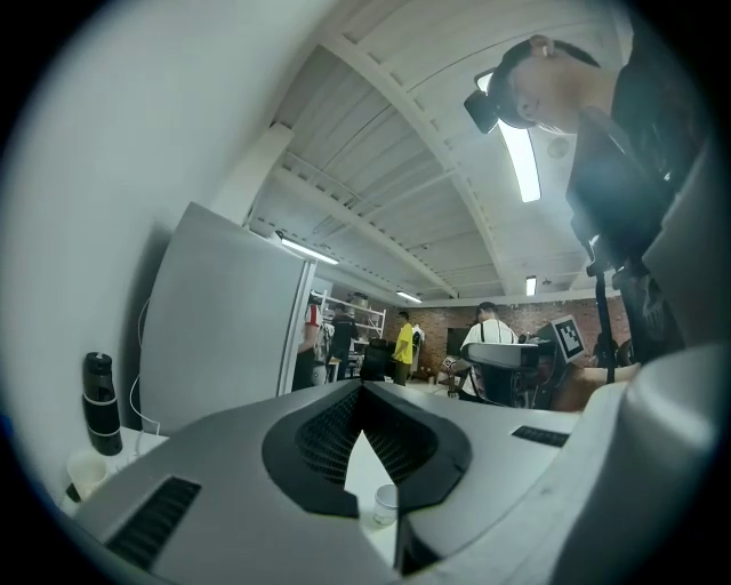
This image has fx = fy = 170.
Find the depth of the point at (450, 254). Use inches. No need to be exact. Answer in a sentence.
The z-distance from the camera to the point at (450, 254) is 121 in.
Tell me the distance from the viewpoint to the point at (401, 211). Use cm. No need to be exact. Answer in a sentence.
The z-distance from the camera to the point at (401, 211) is 228 cm.
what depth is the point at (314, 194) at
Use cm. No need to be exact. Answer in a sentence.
In camera coordinates, the point at (314, 194) has a depth of 203 cm.
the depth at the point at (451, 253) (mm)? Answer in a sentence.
Measured from the camera, the point at (451, 253) is 3028 mm away.
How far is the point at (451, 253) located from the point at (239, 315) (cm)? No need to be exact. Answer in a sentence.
From the point at (451, 253) to the point at (239, 315) it is 335 cm.
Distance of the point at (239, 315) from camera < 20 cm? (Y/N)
N
